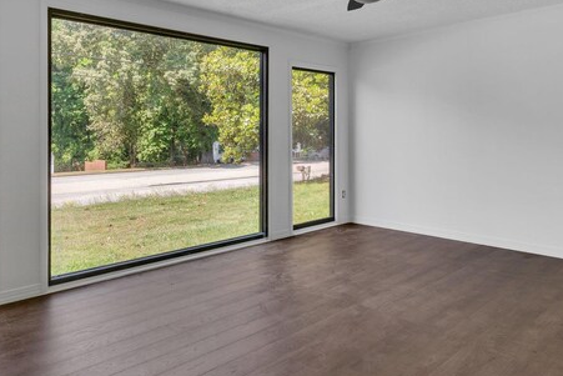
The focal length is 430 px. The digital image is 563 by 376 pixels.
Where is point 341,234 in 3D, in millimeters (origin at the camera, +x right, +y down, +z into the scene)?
(788, 609, 5901)

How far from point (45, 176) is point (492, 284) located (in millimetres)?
4013

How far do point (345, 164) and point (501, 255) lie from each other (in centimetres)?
240

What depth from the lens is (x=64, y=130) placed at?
3643 mm

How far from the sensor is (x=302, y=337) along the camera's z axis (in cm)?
293

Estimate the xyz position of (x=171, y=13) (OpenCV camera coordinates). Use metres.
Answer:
(-1.13, -1.79, 4.22)

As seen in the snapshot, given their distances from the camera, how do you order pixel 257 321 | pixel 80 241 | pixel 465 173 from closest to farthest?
pixel 257 321
pixel 80 241
pixel 465 173

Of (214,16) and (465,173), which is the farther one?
(465,173)

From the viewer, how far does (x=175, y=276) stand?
13.3 ft

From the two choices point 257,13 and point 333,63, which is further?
point 333,63

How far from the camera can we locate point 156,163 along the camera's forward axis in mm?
4381

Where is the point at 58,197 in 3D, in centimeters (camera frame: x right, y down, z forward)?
(-199, 9, 368)

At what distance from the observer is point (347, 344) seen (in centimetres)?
287

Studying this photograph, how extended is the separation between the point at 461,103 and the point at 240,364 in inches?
170

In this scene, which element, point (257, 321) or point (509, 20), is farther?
point (509, 20)

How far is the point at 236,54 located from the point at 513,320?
379cm

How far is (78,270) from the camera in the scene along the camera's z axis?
3.82 metres

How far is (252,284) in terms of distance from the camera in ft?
12.8

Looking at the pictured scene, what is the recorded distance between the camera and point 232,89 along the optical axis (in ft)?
16.6

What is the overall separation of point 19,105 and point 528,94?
5.15 metres

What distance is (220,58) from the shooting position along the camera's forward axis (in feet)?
16.0

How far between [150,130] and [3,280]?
6.13ft

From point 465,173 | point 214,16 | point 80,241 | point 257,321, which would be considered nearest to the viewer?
point 257,321
